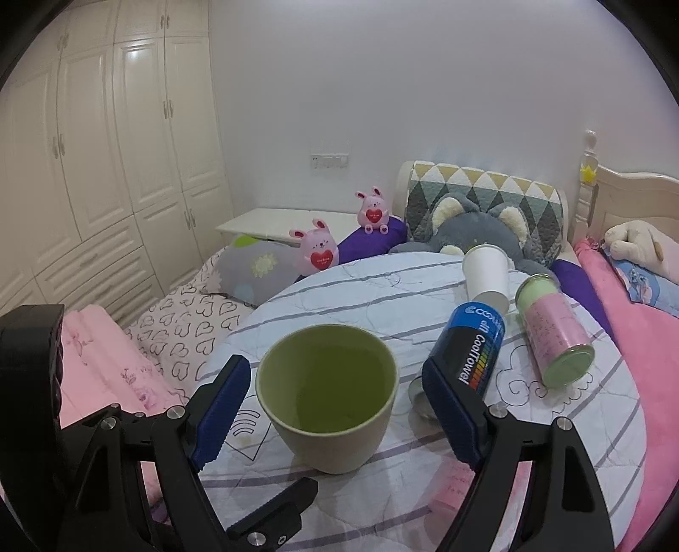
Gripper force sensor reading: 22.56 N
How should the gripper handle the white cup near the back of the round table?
Grip it gently to avoid crushing it
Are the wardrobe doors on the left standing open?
No, they are closed
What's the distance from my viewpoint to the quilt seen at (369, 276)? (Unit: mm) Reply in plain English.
It's 399 mm away.
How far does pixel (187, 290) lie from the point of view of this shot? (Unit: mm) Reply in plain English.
1233 mm or so.
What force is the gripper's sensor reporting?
22.56 N
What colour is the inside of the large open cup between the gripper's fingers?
Green
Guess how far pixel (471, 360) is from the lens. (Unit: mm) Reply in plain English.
180 mm.
